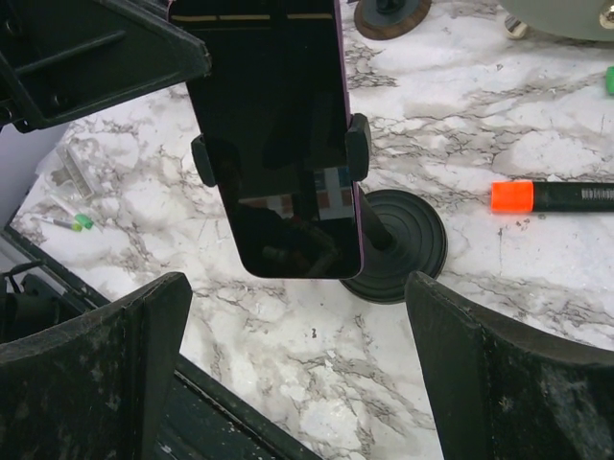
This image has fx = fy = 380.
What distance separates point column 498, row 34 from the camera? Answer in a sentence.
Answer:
The distance between the lens and point column 498, row 34 is 0.393 m.
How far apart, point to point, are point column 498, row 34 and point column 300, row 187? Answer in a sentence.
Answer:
Point column 498, row 34 and point column 300, row 187 sit about 0.351 m from each other.
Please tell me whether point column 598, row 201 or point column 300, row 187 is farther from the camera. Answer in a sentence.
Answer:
As for point column 598, row 201 and point column 300, row 187, the farther away is point column 598, row 201.
